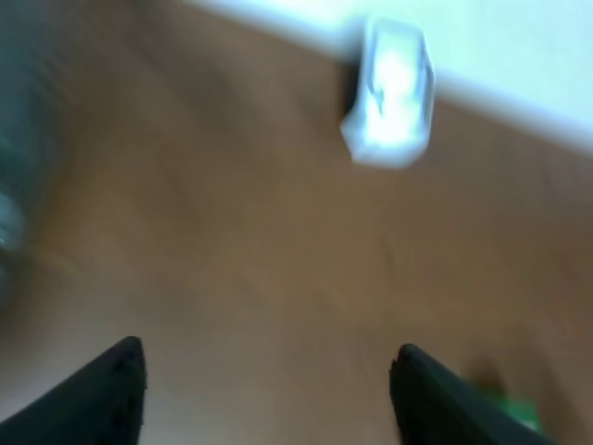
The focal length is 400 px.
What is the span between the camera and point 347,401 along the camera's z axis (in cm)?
45.1

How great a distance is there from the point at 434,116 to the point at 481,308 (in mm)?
280

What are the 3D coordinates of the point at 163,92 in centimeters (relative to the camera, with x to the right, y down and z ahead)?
(-15.1, -14.8, 44.5)

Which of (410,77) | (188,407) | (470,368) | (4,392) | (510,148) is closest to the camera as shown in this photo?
(4,392)

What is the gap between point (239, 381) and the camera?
408 millimetres

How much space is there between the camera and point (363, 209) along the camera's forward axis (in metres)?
0.519

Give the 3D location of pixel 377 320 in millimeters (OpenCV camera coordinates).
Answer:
(96, 118, 490)

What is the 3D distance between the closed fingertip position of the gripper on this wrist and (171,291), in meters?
0.330

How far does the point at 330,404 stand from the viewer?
442 millimetres

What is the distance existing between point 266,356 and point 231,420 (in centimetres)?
7.1

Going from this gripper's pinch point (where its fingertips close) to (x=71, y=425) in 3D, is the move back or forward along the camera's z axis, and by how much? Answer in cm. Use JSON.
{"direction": "back", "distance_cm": 3.3}

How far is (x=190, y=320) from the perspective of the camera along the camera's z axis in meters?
0.402

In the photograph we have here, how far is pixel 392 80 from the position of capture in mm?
479

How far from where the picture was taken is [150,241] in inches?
15.86

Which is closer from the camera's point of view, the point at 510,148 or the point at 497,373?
the point at 497,373

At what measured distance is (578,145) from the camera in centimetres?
72.0

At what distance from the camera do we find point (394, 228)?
20.96 inches

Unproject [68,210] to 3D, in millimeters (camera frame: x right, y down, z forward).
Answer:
(-224, -12, 377)

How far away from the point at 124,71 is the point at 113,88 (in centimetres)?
2.5

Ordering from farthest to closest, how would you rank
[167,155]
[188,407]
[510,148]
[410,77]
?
1. [510,148]
2. [410,77]
3. [167,155]
4. [188,407]

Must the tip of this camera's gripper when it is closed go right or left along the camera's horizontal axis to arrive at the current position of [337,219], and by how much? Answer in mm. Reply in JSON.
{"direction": "right", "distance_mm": 58}

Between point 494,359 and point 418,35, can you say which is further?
point 494,359

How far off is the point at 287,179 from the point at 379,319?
0.661 ft

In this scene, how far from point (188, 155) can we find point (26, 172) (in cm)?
16.0

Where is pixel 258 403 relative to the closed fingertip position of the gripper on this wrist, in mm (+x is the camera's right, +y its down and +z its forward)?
(-31, 153, 316)

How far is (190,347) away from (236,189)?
17.8 cm

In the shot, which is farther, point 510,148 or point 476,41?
point 510,148
